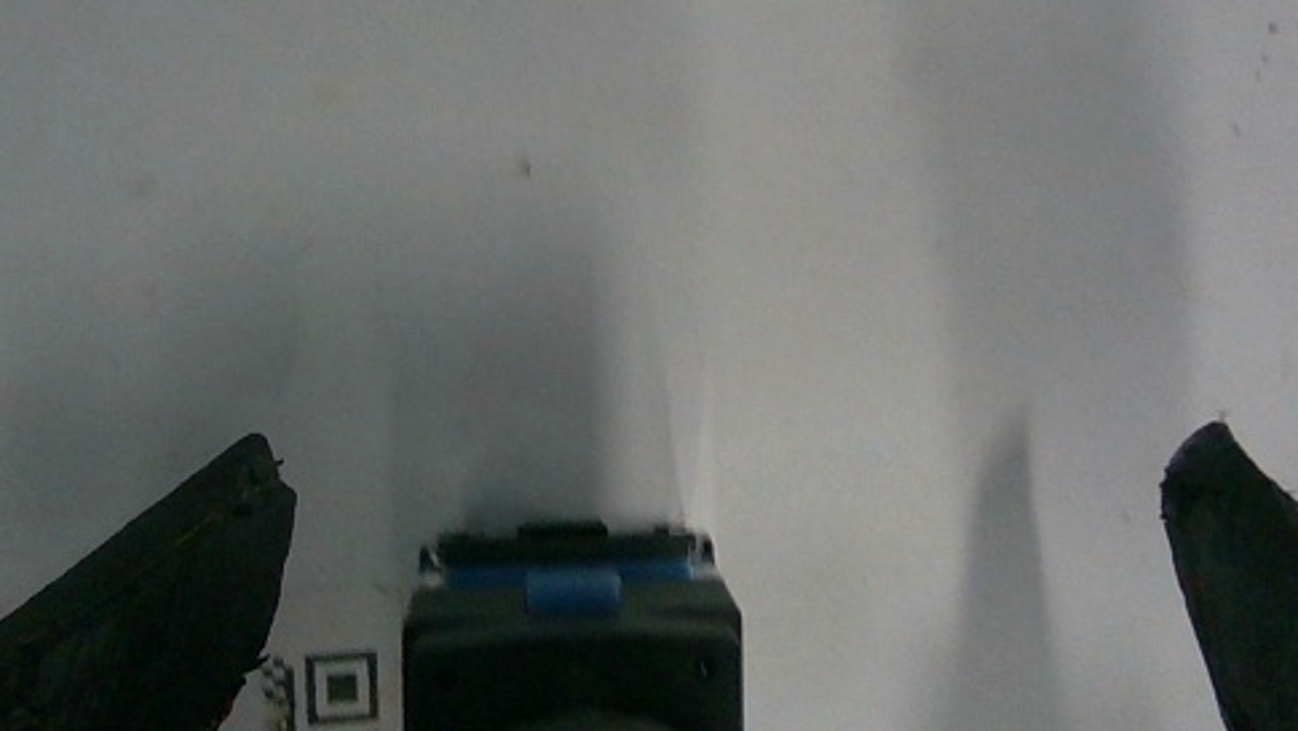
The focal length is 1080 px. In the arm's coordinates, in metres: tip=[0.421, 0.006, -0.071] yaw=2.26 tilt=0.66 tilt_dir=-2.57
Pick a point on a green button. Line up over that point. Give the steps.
Green button: pixel (574, 697)
Spot straight below the gripper: (692, 455)
Gap right in the image ≈ -0.014 m
Gap up in the image ≈ -0.018 m
Image right, in the arm's axes = (cos(yaw), sin(yaw)) = (cos(2.26), sin(2.26)) = (-0.636, 0.772)
Image up, in the arm's axes = (-sin(yaw), cos(yaw)) = (-0.772, -0.636)
Move = gap right × image right + gap up × image up = -0.014 × (-0.636, 0.772) + (-0.018) × (-0.772, -0.636) = (0.023, 0.001) m
New position = tip + move = (0.421, 0.006) + (0.023, 0.001) = (0.444, 0.007) m
Length of the move = √(0.023² + 0.001²) = 0.023 m
Lined up to begin with (within 0.02 m)? 0.023 ≥ 0.02, so no
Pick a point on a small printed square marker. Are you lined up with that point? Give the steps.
Small printed square marker: pixel (335, 697)
Spot straight below the gripper: (692, 455)
Gap right in the image ≈ -0.039 m
Gap up in the image ≈ -0.026 m
Image right, in the arm's axes = (cos(yaw), sin(yaw)) = (cos(2.26), sin(2.26)) = (-0.636, 0.772)
Image up, in the arm's axes = (-sin(yaw), cos(yaw)) = (-0.772, -0.636)
Move = gap right × image right + gap up × image up = -0.039 × (-0.636, 0.772) + (-0.026) × (-0.772, -0.636) = (0.045, -0.014) m
New position = tip + move = (0.421, 0.006) + (0.045, -0.014) = (0.466, -0.008) m
Length of the move = √(0.045² + (-0.014)²) = 0.047 m
Lined up (within 0.02 m)? 0.047 ≥ 0.02, so no
